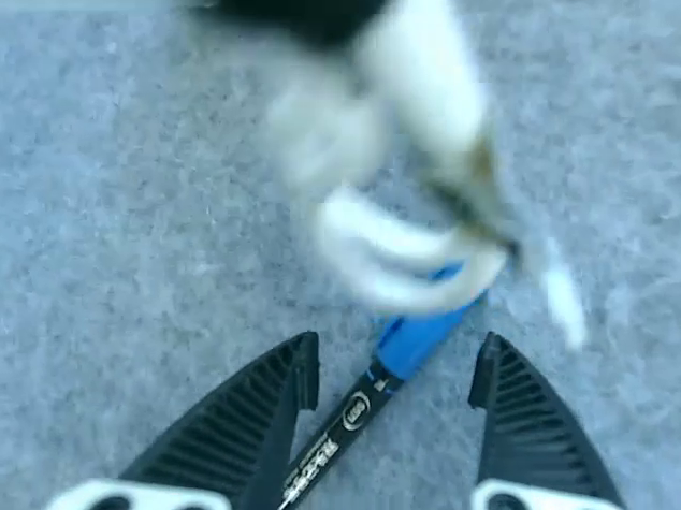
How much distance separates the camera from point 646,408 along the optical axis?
0.399ft

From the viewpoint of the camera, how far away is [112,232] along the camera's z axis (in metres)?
0.206

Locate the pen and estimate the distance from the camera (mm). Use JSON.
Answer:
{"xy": [348, 417], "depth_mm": 143}

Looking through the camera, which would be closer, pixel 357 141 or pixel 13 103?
pixel 357 141

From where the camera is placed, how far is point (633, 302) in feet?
0.414

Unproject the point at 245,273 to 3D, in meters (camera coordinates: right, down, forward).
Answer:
(-0.034, 0.007, 0.175)

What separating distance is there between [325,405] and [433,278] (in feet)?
0.176

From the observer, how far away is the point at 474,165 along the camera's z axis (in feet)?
0.480

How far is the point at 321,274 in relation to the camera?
0.163 m

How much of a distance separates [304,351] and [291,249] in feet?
0.183

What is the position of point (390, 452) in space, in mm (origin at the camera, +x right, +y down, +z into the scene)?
(15, 60, 148)

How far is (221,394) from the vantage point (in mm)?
102

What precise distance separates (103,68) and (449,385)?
0.203m

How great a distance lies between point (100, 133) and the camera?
8.57 inches

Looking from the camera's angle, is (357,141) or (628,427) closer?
(628,427)

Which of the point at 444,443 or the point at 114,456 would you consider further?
the point at 114,456

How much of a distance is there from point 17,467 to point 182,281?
0.381 ft

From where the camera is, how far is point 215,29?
0.648ft
